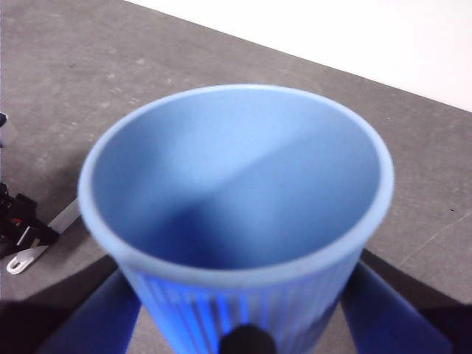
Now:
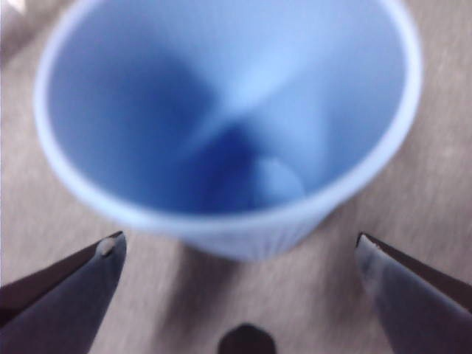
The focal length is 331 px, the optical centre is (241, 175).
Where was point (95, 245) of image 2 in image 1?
on the gripper
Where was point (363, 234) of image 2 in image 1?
on the gripper
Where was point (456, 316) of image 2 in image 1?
on the gripper
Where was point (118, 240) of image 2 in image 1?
on the gripper
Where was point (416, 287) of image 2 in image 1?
on the gripper
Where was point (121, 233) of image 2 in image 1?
on the gripper
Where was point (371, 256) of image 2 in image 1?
on the gripper
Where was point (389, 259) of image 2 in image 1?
on the gripper
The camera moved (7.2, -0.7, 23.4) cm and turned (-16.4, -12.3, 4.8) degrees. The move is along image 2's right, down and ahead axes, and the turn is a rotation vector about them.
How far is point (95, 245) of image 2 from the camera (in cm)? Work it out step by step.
Same point in image 1: it moves with the camera, so can't triangulate
Estimated depth ≈ 11.2 cm
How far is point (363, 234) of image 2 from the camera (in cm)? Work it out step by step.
Same point in image 1: it moves with the camera, so can't triangulate
Estimated depth ≈ 12.9 cm
